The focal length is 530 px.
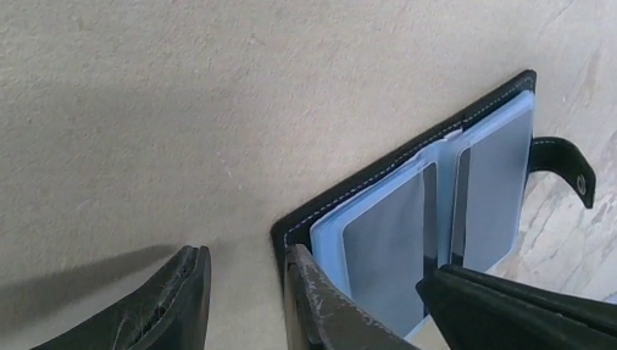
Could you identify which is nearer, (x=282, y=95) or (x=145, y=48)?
(x=145, y=48)

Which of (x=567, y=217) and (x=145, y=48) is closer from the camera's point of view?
(x=145, y=48)

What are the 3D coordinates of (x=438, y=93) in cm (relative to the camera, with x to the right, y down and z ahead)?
(5.1, -3.3, 21.3)

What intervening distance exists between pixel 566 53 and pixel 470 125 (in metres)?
0.086

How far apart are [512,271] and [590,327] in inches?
7.00

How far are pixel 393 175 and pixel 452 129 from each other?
0.125 ft

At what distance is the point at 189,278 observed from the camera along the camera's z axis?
0.363ft

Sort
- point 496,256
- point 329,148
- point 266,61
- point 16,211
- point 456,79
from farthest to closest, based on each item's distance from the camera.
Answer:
point 496,256, point 456,79, point 329,148, point 266,61, point 16,211

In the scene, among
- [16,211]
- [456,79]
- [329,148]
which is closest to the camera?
[16,211]

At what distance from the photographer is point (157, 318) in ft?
0.290

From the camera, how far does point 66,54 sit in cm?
11.4

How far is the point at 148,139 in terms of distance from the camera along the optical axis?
13.5 cm

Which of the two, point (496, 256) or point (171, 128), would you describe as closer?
point (171, 128)

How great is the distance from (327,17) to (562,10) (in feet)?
0.497

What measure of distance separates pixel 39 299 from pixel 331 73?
0.108 m

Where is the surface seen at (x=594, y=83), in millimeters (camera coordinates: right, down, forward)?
(163, -53, 310)

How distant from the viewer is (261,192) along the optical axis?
168 millimetres

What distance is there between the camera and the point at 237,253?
17.1cm

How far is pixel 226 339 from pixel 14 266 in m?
0.081

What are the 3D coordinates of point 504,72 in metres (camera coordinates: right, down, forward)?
(0.087, -0.046, 0.240)

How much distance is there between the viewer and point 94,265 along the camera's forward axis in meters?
0.137

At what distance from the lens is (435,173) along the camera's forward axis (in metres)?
0.218

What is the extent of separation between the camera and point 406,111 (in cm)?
20.3
